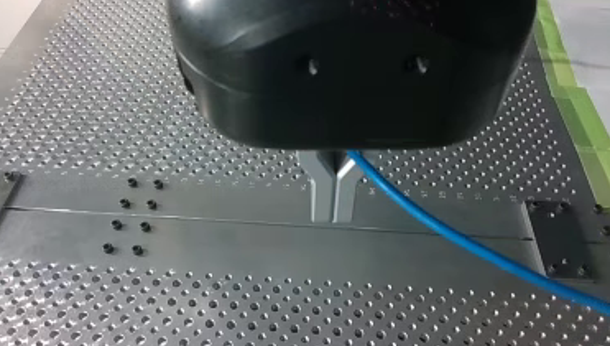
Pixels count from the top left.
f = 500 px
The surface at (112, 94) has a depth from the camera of 67.7 cm.
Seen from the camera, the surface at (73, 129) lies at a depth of 62.9 cm.
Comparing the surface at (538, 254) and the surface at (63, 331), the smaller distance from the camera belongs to the surface at (63, 331).
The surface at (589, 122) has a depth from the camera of 66.5 cm.
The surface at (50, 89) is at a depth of 67.9 cm.
